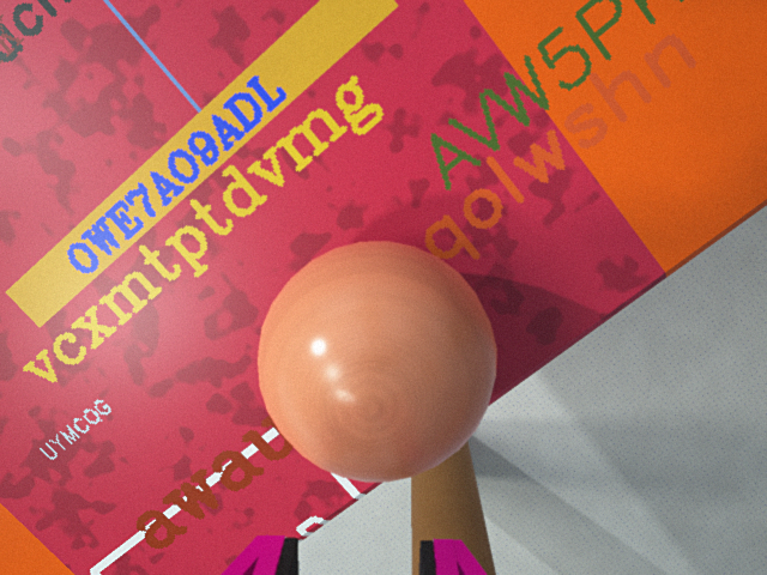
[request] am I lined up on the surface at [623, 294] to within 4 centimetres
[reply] no
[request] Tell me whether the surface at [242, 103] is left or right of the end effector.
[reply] left
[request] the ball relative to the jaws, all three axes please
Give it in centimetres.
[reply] right: 0.3 centimetres, then up: 3.6 centimetres, then back: 0.3 centimetres
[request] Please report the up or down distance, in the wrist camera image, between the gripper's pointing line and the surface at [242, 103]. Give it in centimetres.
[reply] up: 7.4 centimetres
